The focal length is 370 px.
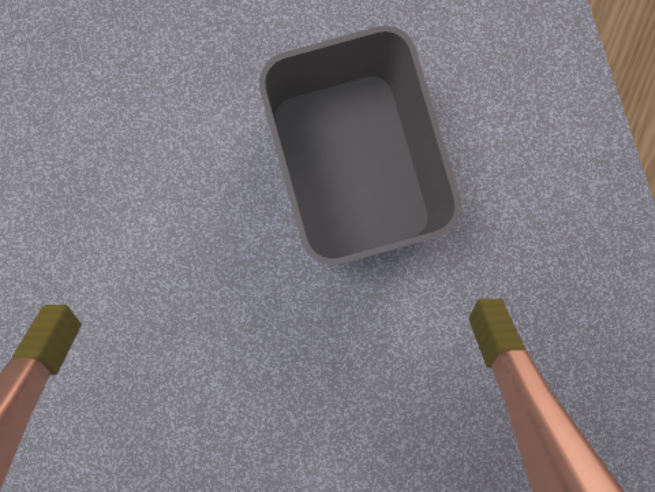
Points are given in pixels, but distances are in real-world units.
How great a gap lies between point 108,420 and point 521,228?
0.824ft

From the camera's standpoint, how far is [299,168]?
20.7 cm

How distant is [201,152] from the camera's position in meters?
0.208

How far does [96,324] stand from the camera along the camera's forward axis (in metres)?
0.203

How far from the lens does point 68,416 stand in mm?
200

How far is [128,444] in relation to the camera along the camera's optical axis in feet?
0.658

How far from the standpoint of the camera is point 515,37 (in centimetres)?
21.6

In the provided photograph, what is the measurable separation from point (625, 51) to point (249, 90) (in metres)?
0.214

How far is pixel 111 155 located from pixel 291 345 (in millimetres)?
147

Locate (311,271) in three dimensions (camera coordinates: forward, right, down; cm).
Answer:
(20.8, -0.9, 1.4)

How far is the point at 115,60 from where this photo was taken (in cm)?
20.9

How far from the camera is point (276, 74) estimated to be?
0.579 ft

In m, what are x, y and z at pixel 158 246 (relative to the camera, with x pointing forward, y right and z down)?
(0.206, -0.095, 0.000)

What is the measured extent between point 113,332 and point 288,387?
0.333ft
